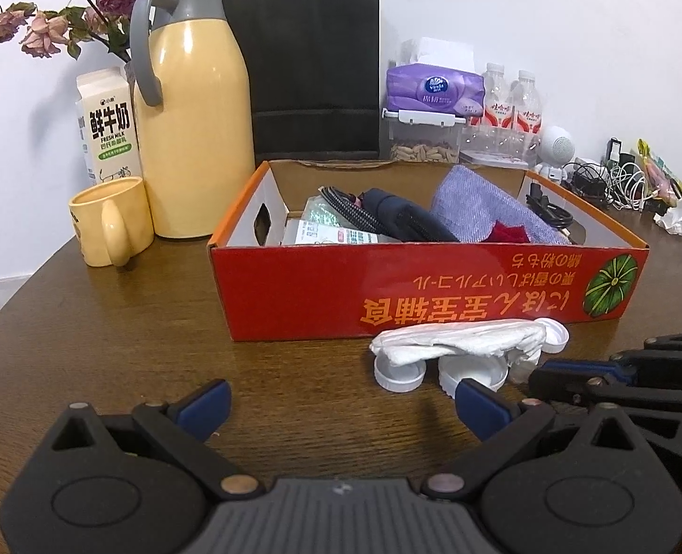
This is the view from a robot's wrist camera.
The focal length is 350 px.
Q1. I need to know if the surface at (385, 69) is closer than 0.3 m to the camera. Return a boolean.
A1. False

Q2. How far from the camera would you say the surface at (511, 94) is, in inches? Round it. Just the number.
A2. 21

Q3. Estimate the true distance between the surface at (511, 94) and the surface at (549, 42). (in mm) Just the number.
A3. 166

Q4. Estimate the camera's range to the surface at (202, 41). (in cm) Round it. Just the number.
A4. 29

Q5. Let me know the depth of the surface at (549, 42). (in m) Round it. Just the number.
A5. 0.48

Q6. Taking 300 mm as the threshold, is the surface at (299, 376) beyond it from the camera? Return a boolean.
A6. False

